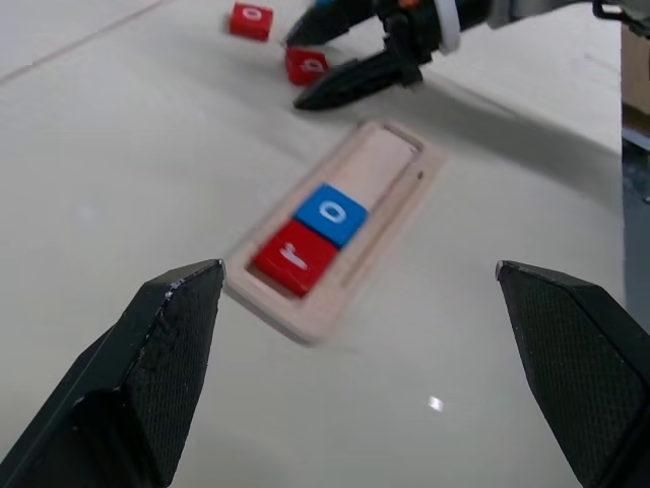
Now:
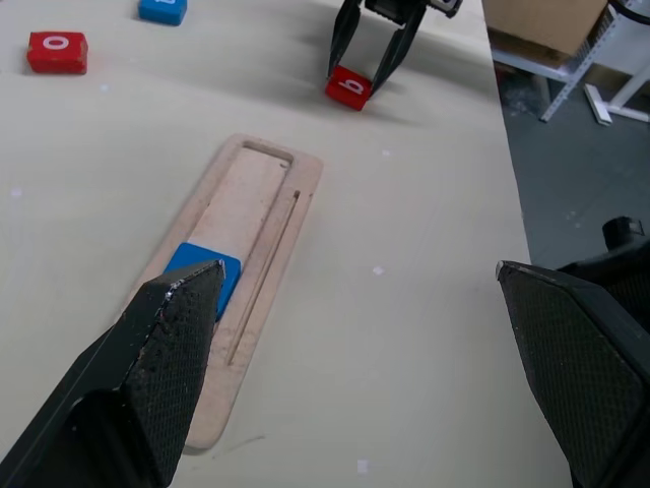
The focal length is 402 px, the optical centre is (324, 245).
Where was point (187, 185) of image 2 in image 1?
[332, 144]
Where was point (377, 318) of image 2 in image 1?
[470, 292]
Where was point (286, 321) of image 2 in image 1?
[394, 270]
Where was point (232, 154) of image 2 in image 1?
[373, 129]
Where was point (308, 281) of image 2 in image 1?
[417, 245]
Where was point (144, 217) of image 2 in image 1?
[296, 157]
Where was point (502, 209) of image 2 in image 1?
[603, 240]
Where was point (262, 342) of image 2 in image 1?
[371, 279]
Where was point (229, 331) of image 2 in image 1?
[348, 261]
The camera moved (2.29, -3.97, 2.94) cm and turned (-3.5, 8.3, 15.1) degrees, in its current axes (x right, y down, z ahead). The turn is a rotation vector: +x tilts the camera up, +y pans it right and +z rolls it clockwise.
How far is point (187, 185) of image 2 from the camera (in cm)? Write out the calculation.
Same point in image 1: (332, 144)
Lens distortion: small
Corrected for the turn = (332, 144) rotated by (3.5, -8.3, -15.1) degrees = (243, 125)
Parallax in y = 125 − 185 = -60 px
Pixels from centre = 125 − 245 = -120 px
Depth = (focal length × move down − pixels from centre × move ahead) / parallax = (402 × (-3.97) − (-120) × 2.94) / (-60) = (-1595.94 − (-352.8)) / (-60) = -1243.14 / (-60) = 20.7 cm
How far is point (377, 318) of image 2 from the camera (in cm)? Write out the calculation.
Same point in image 1: (470, 292)
Lens distortion: small
Corrected for the turn = (470, 292) rotated by (3.5, -8.3, -15.1) degrees = (411, 236)
Parallax in y = 236 − 318 = -82 px
Pixels from centre = 236 − 245 = -9 px
Depth = (focal length × move down − pixels from centre × move ahead) / parallax = (402 × (-3.97) − (-9) × 2.94) / (-82) = (-1595.94 − (-26.46)) / (-82) = -1569.48 / (-82) = 19.1 cm
